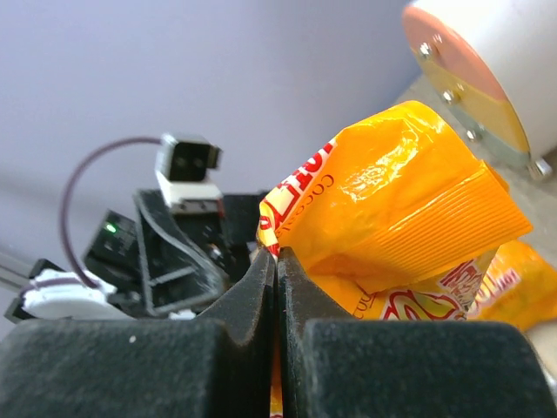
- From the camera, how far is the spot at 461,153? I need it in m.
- 0.126 m
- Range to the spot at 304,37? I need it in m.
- 0.707 m
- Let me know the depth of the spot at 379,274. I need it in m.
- 0.139 m
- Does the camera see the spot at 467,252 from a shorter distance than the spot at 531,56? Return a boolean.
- true
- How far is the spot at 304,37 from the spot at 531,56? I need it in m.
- 0.441 m
